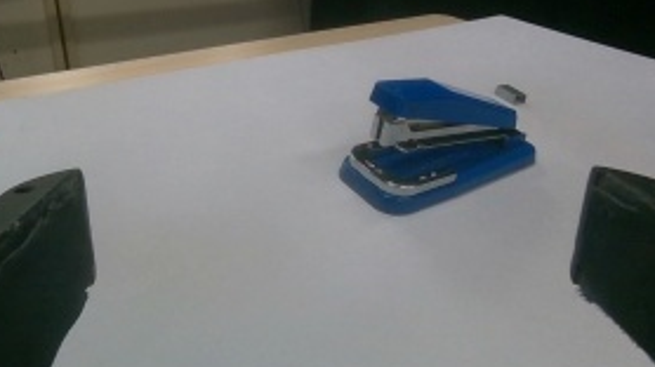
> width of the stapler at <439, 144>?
0.073 m
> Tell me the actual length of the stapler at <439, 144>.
0.111 m
